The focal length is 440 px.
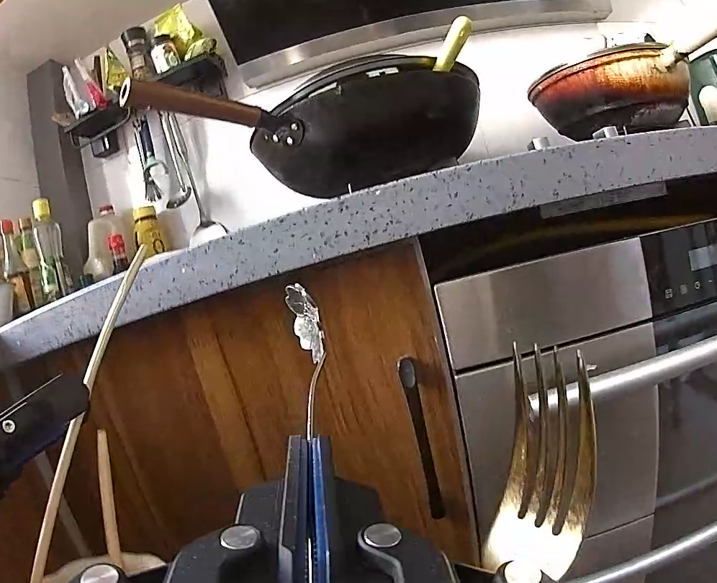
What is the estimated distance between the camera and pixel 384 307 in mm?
359

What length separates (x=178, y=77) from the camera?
2.733 ft

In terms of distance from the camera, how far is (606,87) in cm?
52.8

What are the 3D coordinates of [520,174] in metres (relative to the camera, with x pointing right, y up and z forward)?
(0.124, 0.090, 0.315)

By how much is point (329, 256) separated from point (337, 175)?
274 millimetres

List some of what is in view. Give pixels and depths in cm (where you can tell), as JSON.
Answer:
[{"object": "red pan", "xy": [612, 86], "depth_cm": 52.2}, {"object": "gold fork", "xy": [545, 483]}, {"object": "black wok", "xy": [368, 115], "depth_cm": 50.6}, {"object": "steel oven", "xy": [670, 388]}, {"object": "grey speckled counter", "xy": [453, 188], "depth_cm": 32.0}]

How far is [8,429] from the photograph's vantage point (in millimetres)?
117

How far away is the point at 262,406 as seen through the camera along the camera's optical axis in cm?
37.4

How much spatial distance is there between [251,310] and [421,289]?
143mm

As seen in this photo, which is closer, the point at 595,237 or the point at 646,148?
the point at 646,148

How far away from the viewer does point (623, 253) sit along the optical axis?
339 mm

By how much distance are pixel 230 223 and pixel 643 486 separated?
884mm

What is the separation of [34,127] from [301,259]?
1021 mm

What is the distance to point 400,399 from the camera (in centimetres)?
36.2

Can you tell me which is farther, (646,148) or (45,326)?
(45,326)

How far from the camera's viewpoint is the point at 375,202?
1.066ft

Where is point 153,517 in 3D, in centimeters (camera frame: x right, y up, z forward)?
(-21.8, -24.1, 39.6)
